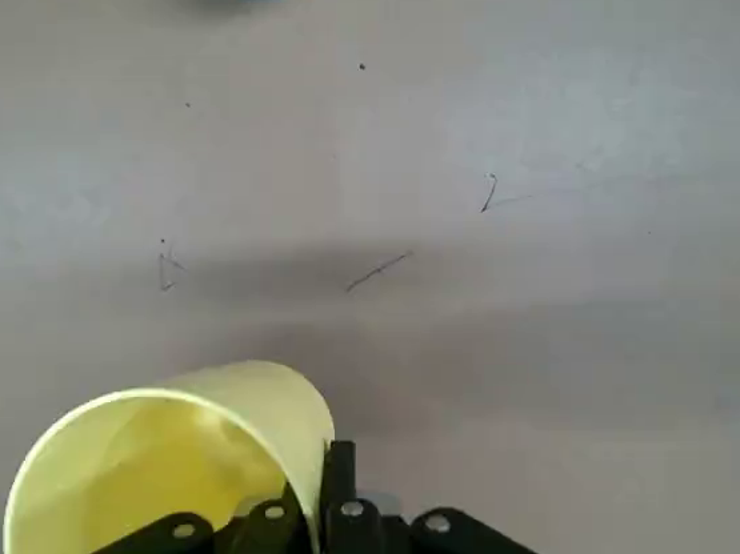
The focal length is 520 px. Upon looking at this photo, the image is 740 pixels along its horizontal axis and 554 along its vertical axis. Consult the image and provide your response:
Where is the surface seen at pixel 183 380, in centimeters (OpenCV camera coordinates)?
(-5.1, 2.8, 14.0)

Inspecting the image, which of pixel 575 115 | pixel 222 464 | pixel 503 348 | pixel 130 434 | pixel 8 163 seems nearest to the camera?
pixel 130 434

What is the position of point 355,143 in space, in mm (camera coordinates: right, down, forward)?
(-8, -74, 285)

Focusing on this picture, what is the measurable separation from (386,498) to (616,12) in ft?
0.968

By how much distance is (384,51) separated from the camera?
276 mm

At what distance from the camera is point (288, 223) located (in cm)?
29.7

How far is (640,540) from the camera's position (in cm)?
29.5

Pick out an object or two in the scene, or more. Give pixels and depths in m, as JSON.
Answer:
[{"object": "small bright-yellow plastic cup", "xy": [171, 472], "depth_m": 0.172}]

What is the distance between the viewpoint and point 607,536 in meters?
0.298

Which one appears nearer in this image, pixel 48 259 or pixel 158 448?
pixel 158 448

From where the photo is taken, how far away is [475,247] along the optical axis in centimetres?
28.4

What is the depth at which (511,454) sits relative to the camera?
299 millimetres

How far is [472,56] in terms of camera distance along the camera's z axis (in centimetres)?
27.0

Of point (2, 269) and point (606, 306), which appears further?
point (2, 269)

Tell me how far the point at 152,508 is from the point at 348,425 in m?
0.159

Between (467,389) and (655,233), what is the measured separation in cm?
13.0

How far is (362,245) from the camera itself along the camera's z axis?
0.293 meters
